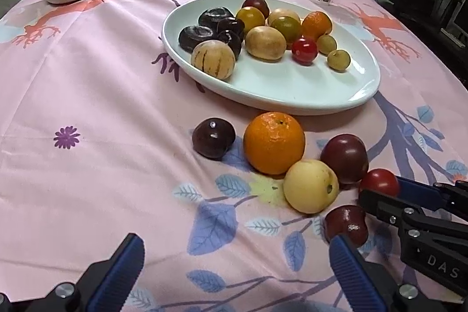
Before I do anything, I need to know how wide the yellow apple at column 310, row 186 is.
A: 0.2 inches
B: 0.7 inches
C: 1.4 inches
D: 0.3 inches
C: 1.4 inches
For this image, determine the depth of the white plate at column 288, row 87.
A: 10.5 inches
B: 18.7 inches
A: 10.5 inches
